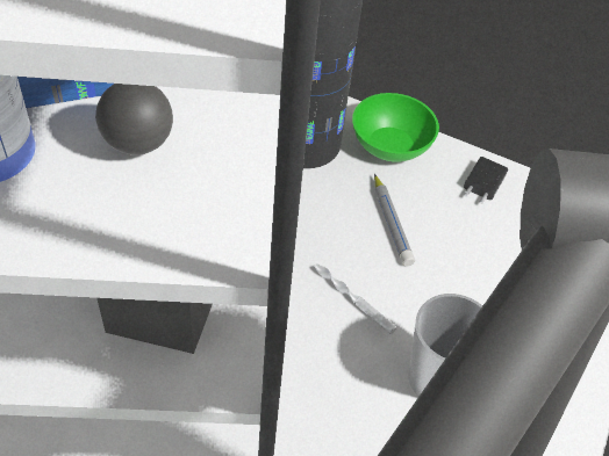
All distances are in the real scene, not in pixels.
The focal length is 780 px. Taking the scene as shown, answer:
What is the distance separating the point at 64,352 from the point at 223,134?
7.72 inches

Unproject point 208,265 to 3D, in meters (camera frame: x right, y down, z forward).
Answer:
(-0.051, 0.020, 0.412)

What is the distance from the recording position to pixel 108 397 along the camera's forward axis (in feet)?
1.711

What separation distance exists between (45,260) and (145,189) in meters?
0.068

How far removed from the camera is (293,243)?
1.208ft

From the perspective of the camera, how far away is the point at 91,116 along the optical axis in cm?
47.5

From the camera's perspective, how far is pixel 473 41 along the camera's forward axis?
210.0cm

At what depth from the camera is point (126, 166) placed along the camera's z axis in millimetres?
452

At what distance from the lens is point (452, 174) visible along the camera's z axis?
2.969 feet

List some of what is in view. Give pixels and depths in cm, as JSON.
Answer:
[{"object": "ball", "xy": [134, 117], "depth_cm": 42.6}, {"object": "marker", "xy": [394, 223], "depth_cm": 83.4}, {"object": "bowl", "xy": [394, 127], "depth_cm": 94.2}]

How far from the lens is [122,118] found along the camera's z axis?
426 mm

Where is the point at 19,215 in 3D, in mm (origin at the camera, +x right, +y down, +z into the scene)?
(-153, -7, 424)

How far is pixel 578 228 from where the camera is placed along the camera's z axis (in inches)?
12.31
